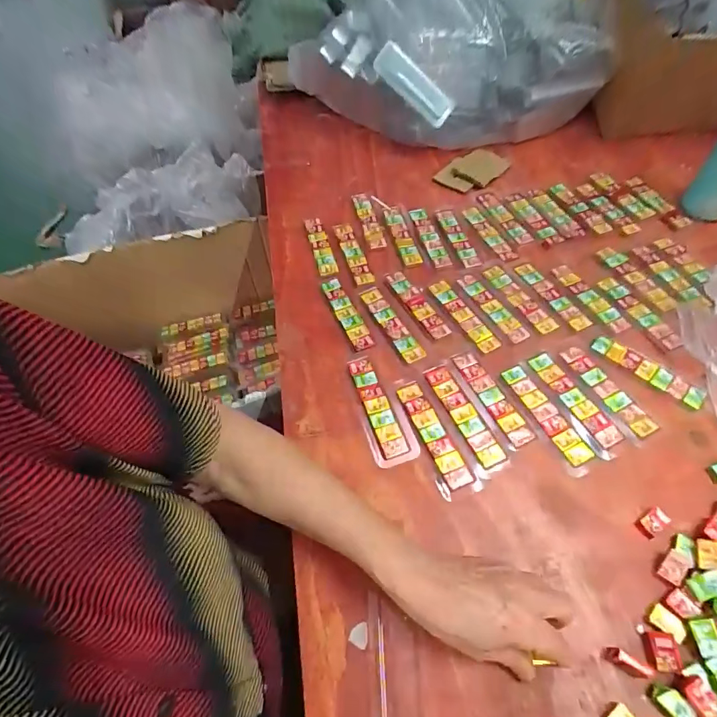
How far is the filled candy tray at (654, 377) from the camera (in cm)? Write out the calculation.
Edge pixels: (594, 339), (704, 404)
Actual size ≈ 14.1 cm
Size in the image = √((704 − 594)² + (404 − 339)²) = 128 px
Focal length ≈ 420 px
Distance from the camera = focal length × actual size / size in the image = 420 × 14.1 / 128 = 46.3 cm
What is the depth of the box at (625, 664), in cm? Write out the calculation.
Edge pixels: (604, 649), (652, 677)
Actual size ≈ 4.2 cm
Size in the image = √((652 − 604)² + (677 − 649)²) = 56 px
Distance from the camera = focal length × actual size / size in the image = 420 × 4.2 / 56 = 31.5 cm
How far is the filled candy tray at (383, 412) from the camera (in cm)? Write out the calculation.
Edge pixels: (347, 362), (403, 462)
Actual size ≈ 12.3 cm
Size in the image = √((403 − 347)² + (462 − 362)²) = 115 px
Distance from the camera = focal length × actual size / size in the image = 420 × 12.3 / 115 = 44.9 cm
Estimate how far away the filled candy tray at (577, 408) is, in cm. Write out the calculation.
Edge pixels: (530, 358), (611, 455)
Actual size ≈ 13.4 cm
Size in the image = √((611 − 530)² + (455 − 358)²) = 126 px
Distance from the camera = focal length × actual size / size in the image = 420 × 13.4 / 126 = 44.7 cm
